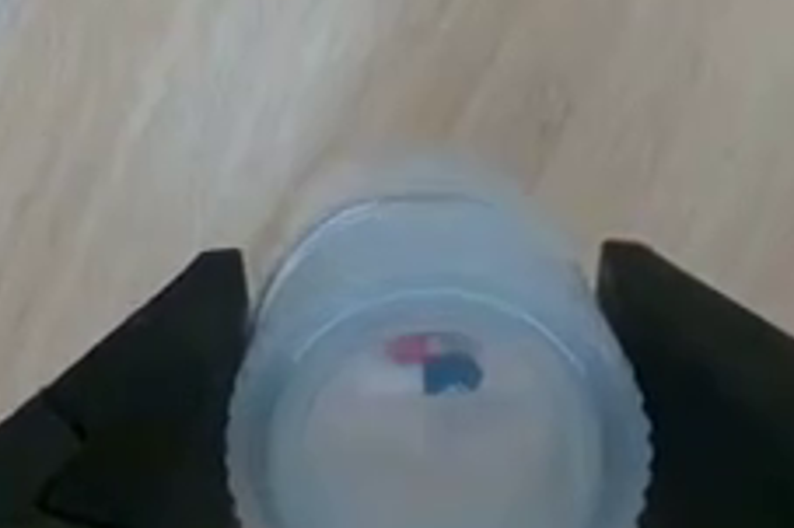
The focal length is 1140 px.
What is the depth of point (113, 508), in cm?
6.1
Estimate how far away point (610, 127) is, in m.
0.152
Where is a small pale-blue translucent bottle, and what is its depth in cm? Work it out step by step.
Pixel: (431, 442)
Endpoints: (243, 364), (653, 471)
Size in the image = sqrt((653 - 243)^2 + (471 - 364)^2) = 424 px
Actual size: about 3.1 cm
Depth = focal length * actual size / size in the image = 1140 * 3.1 / 424 = 8.3 cm
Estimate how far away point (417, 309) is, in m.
0.081
